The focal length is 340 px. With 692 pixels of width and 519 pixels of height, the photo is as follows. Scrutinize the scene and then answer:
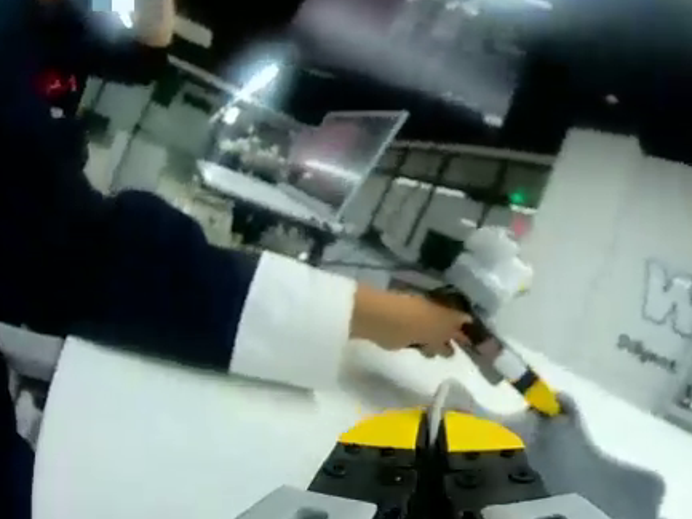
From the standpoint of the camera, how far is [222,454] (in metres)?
0.170

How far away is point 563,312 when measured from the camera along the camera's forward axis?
2.194 meters

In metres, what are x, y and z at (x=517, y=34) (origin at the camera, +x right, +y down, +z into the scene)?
(0.312, -0.455, 0.500)

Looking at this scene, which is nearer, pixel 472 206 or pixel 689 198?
pixel 689 198

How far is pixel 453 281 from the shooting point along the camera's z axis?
0.318 metres

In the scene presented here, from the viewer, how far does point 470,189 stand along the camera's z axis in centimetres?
385.4

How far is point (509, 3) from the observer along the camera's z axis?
50.0cm

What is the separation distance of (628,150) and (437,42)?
2.576 metres

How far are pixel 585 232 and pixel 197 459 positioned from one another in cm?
281.3

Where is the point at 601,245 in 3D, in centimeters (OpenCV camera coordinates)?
(193.0, -10.7, 205.0)

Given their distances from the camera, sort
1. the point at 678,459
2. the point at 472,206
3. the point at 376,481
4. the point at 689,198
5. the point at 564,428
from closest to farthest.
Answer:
1. the point at 376,481
2. the point at 564,428
3. the point at 678,459
4. the point at 689,198
5. the point at 472,206

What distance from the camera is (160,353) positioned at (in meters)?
0.233

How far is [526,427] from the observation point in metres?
0.262

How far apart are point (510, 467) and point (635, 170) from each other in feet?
10.135

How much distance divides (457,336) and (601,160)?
2.863 m

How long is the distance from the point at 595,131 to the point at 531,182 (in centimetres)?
106.7

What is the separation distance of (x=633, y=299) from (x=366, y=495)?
278.1 centimetres

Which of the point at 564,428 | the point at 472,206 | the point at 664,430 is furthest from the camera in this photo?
the point at 472,206

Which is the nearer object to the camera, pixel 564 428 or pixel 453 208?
pixel 564 428

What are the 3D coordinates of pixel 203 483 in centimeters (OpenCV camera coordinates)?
(-8.4, 11.7, 14.2)

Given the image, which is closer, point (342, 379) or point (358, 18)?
point (342, 379)

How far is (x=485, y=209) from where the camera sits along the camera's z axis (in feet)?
11.929

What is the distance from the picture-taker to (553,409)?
0.263m
